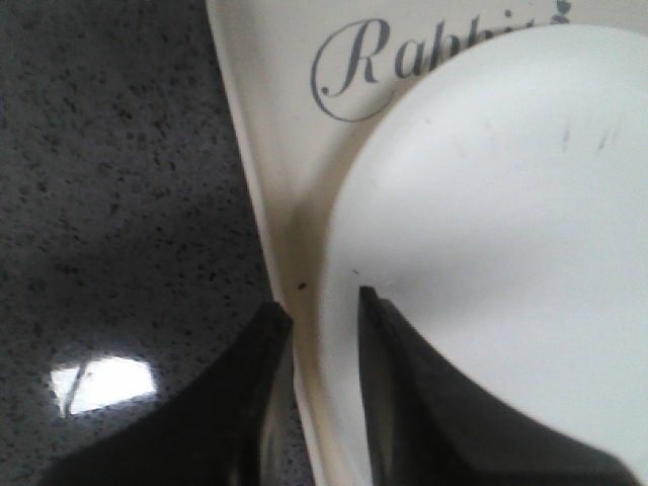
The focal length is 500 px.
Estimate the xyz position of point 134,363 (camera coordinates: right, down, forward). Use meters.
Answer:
(-0.058, 0.044, 0.153)

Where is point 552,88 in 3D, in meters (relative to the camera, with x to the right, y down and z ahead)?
(0.079, -0.046, 0.174)

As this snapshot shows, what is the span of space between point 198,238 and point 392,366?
8.4cm

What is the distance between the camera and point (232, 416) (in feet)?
0.229

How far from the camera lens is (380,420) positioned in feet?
0.342

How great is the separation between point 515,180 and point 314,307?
84mm

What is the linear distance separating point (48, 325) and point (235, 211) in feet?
0.210

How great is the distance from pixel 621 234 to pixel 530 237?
38 mm

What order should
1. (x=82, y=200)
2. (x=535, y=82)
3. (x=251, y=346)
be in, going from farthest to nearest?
(x=535, y=82) > (x=82, y=200) > (x=251, y=346)

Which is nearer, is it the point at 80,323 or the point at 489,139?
the point at 80,323

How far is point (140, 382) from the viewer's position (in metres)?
0.153

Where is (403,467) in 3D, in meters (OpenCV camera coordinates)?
(0.013, 0.041, 0.084)

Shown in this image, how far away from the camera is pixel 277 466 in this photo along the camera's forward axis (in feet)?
0.318

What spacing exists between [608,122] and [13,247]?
201 millimetres

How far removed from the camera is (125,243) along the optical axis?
152mm

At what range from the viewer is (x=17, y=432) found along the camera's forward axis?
14.6cm

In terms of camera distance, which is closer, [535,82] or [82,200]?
[82,200]

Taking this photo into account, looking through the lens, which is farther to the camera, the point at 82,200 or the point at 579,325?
the point at 579,325

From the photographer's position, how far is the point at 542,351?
0.179 metres

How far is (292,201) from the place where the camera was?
0.160 meters

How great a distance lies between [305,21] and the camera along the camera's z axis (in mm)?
160

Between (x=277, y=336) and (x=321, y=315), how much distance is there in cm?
4.8

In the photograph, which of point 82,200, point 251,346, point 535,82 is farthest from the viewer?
point 535,82
